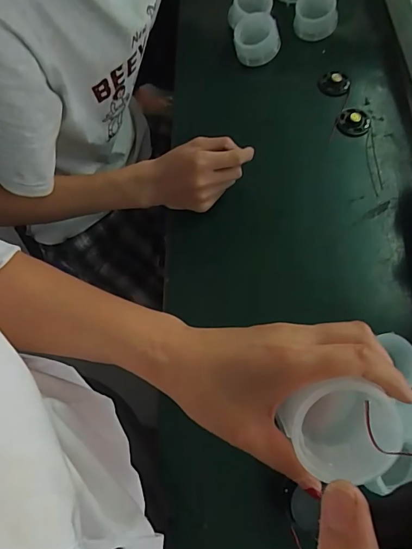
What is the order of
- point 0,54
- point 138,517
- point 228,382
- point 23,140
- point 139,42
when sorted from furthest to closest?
point 139,42
point 23,140
point 0,54
point 138,517
point 228,382

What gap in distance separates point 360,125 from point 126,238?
417 mm

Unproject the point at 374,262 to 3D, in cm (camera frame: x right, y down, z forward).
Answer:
(21.2, -1.5, 51.9)

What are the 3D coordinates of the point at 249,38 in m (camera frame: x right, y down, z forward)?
(0.066, -0.358, 0.626)

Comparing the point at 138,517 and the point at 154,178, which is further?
the point at 154,178

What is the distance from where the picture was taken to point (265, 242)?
1.901 ft

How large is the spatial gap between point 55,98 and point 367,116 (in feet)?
1.40

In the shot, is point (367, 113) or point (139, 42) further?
point (367, 113)

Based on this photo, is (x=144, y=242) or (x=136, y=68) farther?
(x=144, y=242)

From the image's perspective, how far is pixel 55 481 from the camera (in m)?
0.14

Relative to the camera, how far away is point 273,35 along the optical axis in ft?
2.03

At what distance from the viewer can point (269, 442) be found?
0.776 ft

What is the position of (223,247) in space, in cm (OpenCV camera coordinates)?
(2.5, -3.9, 59.5)

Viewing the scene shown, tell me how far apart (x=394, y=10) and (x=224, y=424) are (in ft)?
2.28

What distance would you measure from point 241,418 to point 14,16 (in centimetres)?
36.8

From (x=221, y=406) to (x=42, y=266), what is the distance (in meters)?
0.17

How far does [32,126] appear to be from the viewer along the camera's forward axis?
0.42 meters

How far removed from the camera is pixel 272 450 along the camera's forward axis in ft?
0.78

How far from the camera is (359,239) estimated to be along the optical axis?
1.759 feet

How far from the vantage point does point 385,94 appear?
63.2 centimetres

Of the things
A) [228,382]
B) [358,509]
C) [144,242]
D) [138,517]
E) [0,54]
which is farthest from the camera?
[144,242]

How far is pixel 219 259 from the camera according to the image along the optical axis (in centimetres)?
59.6

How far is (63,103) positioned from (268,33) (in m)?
0.34
